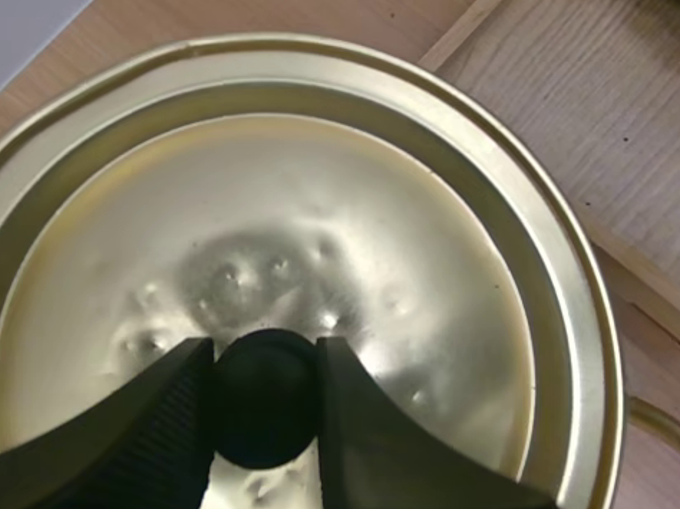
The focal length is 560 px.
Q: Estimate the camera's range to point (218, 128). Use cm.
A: 14.4 cm
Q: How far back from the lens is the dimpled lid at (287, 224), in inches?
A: 5.7 in
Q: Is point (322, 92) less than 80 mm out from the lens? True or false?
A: false
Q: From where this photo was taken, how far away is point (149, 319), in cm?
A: 14.2 cm
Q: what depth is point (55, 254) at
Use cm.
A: 14.0 cm
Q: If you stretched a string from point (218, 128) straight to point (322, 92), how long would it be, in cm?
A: 2.9 cm
